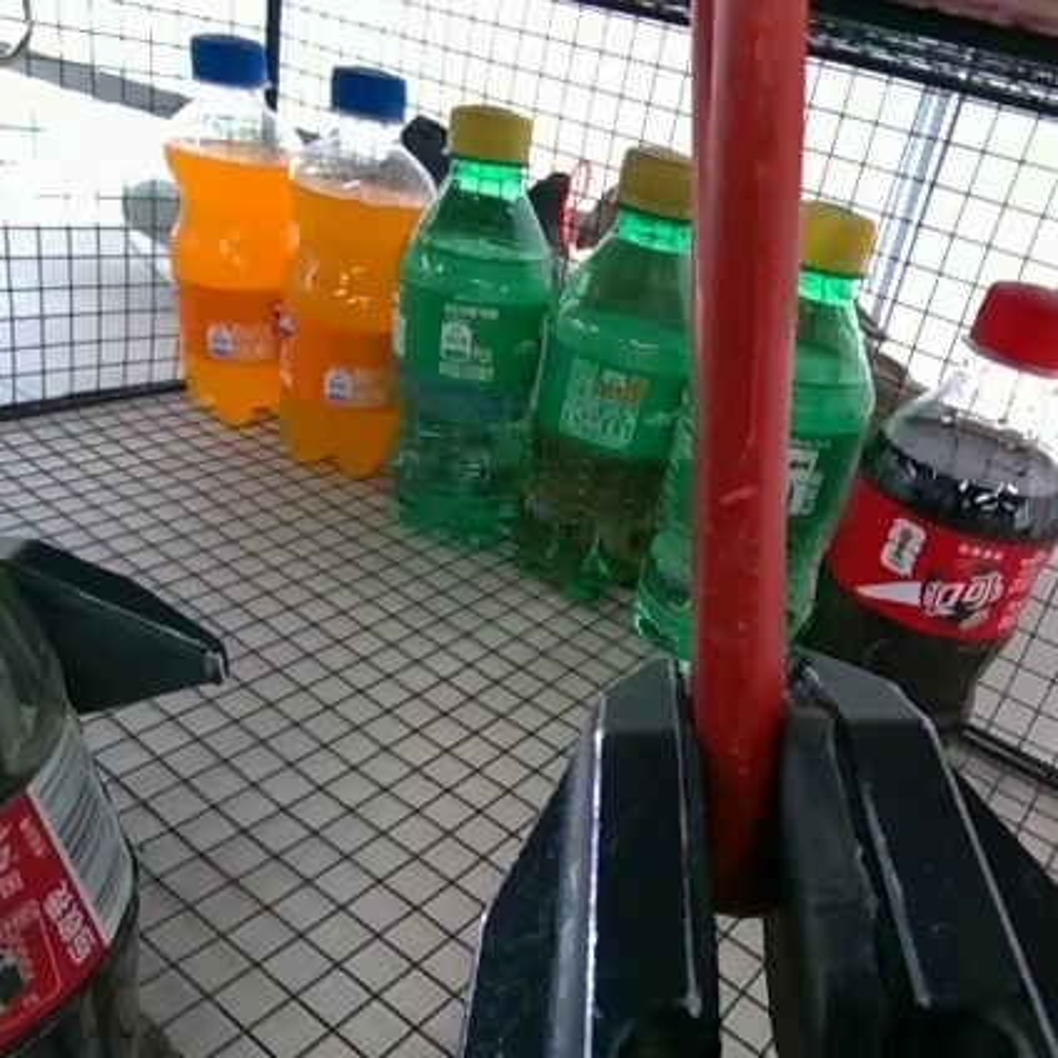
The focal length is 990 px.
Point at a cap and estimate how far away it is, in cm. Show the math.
Position in the image: (1029, 325)
Edges: (1015, 368), (1047, 289)
Size in pixels = sqrt((1047 - 1015)**2 + (368 - 289)**2) = 85 px
Real size ~ 2.2 cm
Depth = focal length * real size / size in pixels = 990 * 2.2 / 85 = 25.6 cm
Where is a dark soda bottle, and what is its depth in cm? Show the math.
Position in the image: (956, 510)
Edges: (867, 446), (1057, 541)
Size in pixels = sqrt((1057 - 867)**2 + (541 - 446)**2) = 212 px
Real size ~ 6.0 cm
Depth = focal length * real size / size in pixels = 990 * 6.0 / 212 = 28.0 cm
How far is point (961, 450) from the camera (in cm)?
28.0
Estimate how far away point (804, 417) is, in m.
0.310
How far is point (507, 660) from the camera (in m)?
0.356
